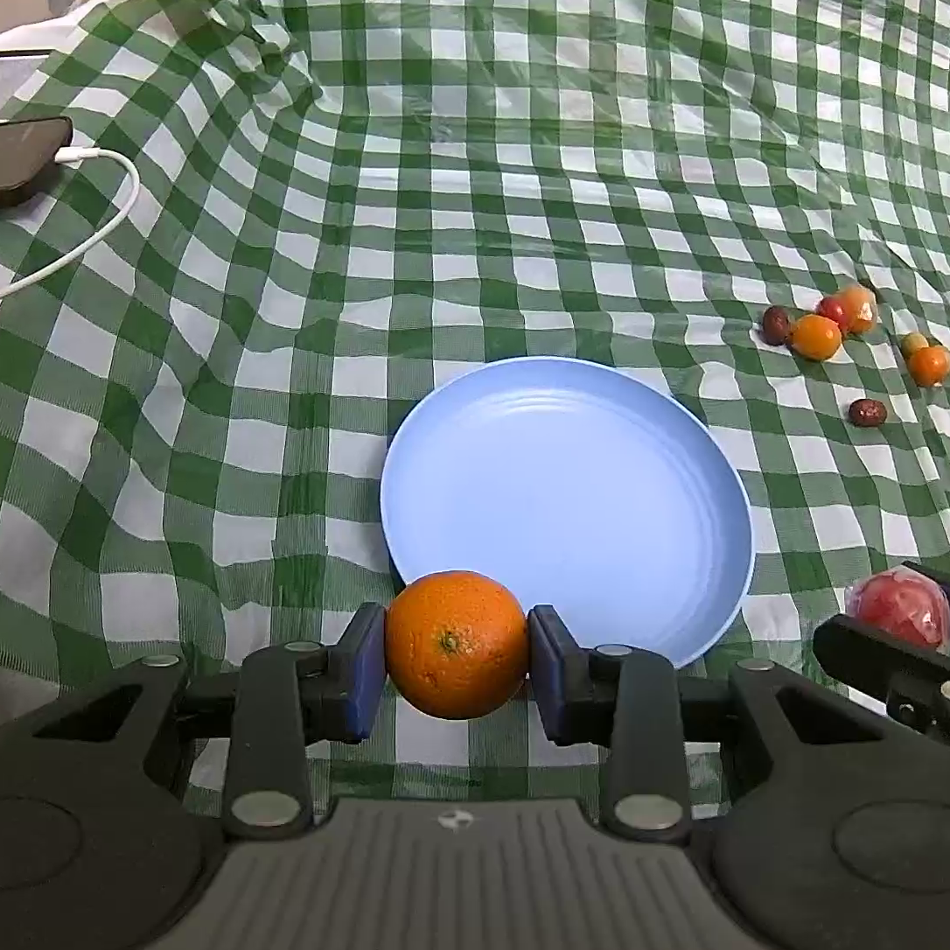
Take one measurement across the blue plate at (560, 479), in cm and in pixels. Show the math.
Actual size ≈ 20.2 cm
Edge pixels: (396, 434), (752, 562)
Size in pixels = √((752 − 396)² + (562 − 434)²) = 378 px
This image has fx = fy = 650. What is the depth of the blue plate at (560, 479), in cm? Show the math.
Depth = focal length × actual size ÷ size in pixels = 650 × 20.2 ÷ 378 = 34.7 cm
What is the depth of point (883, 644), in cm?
13.5
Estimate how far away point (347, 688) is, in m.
0.10
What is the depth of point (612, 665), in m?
0.10
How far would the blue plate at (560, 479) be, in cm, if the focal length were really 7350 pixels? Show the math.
Depth = focal length × actual size ÷ size in pixels = 7350 × 20.2 ÷ 378 = 392.8 cm
